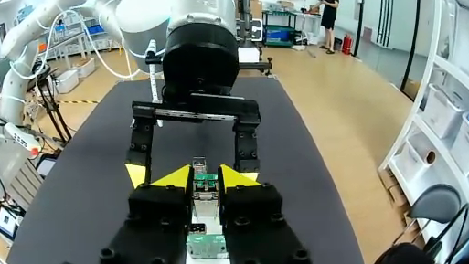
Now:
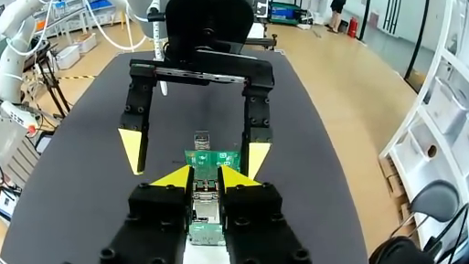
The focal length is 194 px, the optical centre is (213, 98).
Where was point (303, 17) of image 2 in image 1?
[297, 38]
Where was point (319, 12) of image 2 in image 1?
[313, 32]
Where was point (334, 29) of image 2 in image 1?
[329, 48]
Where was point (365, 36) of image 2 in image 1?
[359, 51]
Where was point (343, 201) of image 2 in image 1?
[336, 215]
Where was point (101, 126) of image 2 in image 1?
[103, 153]
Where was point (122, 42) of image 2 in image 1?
[120, 70]
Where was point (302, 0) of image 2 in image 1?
[295, 21]
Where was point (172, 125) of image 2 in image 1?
[171, 152]
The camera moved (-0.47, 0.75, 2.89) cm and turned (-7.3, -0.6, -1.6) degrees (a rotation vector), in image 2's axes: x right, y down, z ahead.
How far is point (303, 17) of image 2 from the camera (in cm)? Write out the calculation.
Match in image 1: (297, 38)
Lens distortion: too large to triangulate
Depth ≈ 330.0 cm
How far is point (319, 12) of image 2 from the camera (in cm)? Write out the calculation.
Match in image 1: (313, 32)
Lens distortion: too large to triangulate
Depth ≈ 352.8 cm
